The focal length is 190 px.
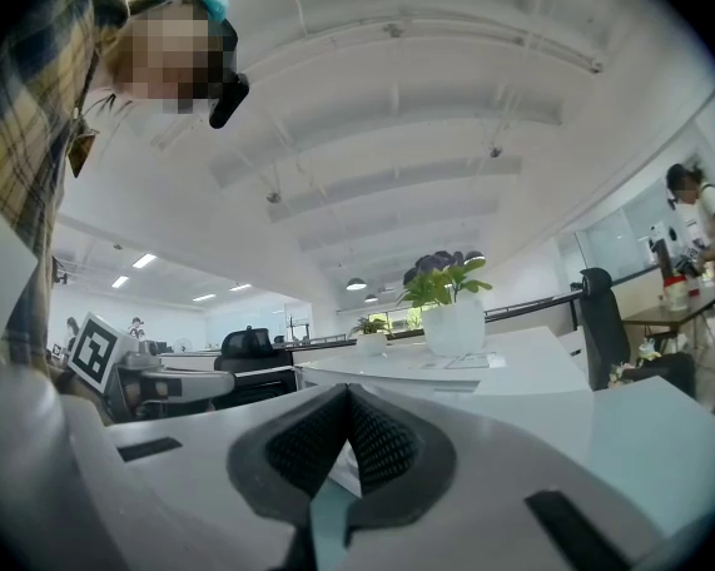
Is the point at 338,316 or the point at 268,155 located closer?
the point at 268,155

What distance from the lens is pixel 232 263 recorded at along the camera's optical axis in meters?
3.07

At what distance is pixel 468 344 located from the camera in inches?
8.52

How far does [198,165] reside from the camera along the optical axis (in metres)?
1.99

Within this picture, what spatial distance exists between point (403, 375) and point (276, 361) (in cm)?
102.4

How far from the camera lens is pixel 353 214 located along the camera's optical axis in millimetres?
4013

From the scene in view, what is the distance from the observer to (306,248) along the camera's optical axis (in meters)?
4.86

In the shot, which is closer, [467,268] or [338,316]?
[467,268]

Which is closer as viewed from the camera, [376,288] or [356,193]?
[356,193]

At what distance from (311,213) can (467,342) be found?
4.05 m

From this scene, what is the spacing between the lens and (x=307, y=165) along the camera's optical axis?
8.783 feet

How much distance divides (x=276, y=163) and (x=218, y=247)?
1669 millimetres

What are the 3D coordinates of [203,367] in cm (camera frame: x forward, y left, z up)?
(101.5, 106.6, -56.1)

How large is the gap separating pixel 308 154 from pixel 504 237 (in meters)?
4.62

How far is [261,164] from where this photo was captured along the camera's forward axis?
2.40m

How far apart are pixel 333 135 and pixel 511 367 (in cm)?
304.3

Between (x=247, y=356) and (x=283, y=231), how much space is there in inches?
145.56

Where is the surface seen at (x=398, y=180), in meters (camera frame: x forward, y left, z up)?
(3.285, -0.781, 1.972)

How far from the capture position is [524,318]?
0.88 meters

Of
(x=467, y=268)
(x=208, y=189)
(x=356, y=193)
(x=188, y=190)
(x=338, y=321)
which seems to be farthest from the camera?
(x=338, y=321)

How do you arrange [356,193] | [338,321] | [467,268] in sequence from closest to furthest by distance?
[467,268] → [356,193] → [338,321]

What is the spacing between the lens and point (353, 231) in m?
4.46

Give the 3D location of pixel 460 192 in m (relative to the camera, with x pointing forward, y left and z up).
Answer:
(3.548, -2.188, 2.000)
